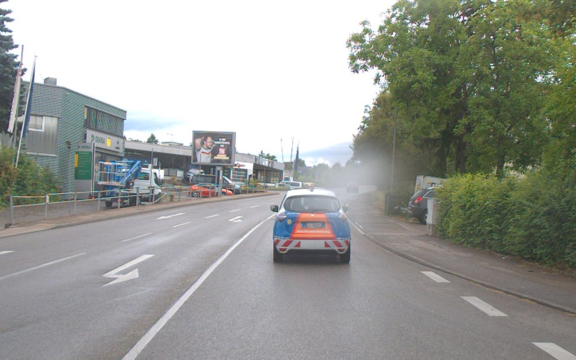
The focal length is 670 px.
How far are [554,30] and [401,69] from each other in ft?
88.5

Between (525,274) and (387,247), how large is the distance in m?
6.30

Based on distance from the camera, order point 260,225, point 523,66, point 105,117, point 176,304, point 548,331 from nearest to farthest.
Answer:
point 548,331 → point 176,304 → point 260,225 → point 523,66 → point 105,117

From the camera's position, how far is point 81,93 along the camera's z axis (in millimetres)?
46477

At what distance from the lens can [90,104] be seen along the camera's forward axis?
48.2 metres

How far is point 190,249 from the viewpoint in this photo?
54.5 ft

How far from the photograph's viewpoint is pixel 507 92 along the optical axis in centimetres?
4030

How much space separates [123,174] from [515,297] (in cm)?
2948

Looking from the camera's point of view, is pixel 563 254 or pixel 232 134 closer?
pixel 563 254

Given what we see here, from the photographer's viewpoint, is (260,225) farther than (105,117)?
No

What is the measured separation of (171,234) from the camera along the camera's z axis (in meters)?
20.9

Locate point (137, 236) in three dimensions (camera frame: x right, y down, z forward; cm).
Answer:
(-450, 161, 2008)

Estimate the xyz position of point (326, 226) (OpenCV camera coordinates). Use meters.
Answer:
(0.80, 0.91, 13.65)

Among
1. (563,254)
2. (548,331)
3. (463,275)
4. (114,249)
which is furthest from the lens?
(114,249)

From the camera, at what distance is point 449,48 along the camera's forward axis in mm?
38215

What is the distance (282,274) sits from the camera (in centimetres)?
1290

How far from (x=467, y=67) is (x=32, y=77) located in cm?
2367

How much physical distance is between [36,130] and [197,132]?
17.4 metres

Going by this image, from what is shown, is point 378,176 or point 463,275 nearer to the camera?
point 463,275

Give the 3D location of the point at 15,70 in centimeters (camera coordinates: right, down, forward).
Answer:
(-1487, -569, 3710)

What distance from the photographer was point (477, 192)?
17.4 m

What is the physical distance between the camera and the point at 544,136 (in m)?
37.5

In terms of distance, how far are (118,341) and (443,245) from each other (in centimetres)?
1274
